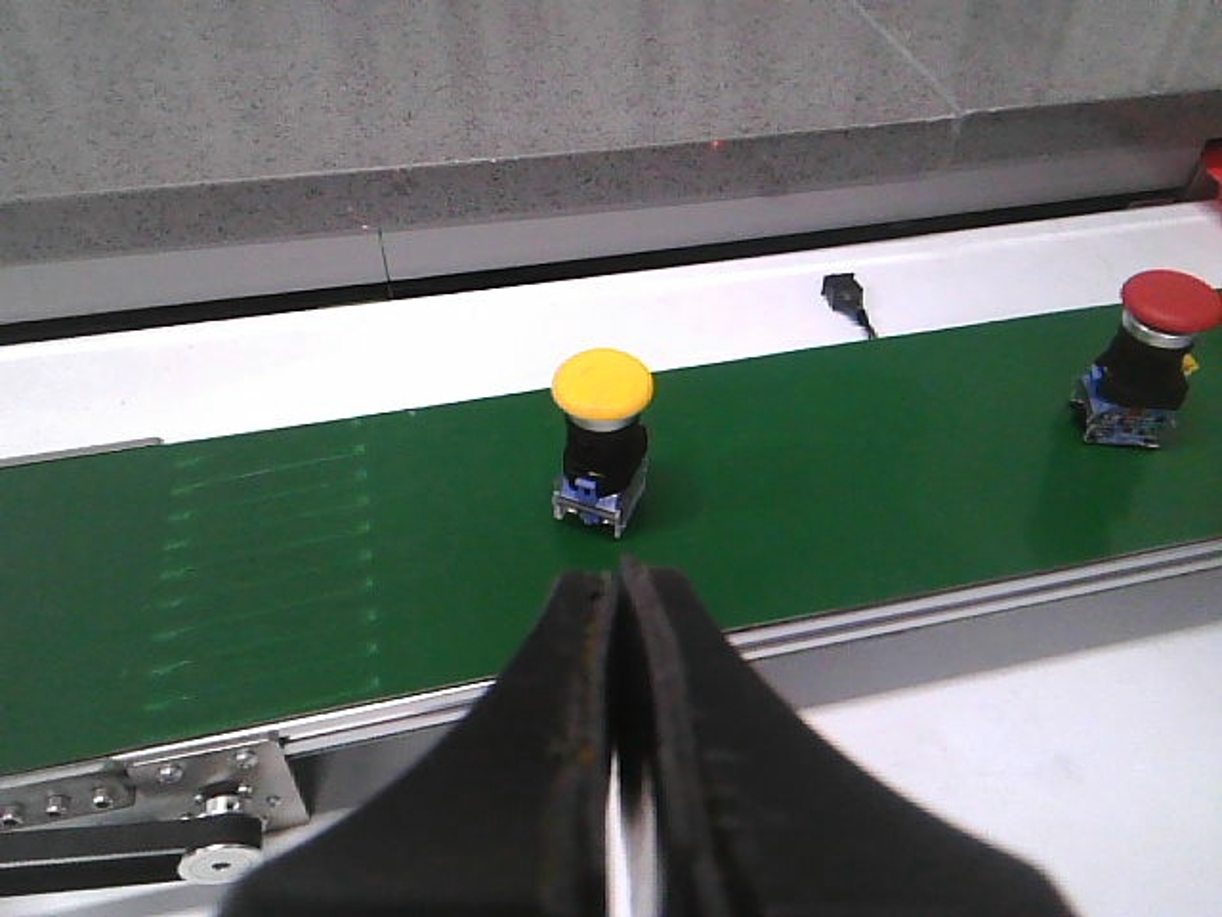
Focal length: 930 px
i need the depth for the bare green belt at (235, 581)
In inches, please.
14.6 in
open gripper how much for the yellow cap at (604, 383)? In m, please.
0.036 m
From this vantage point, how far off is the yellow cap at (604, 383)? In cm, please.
34.1 cm
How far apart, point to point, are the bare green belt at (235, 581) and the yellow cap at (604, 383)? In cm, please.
16.7 cm
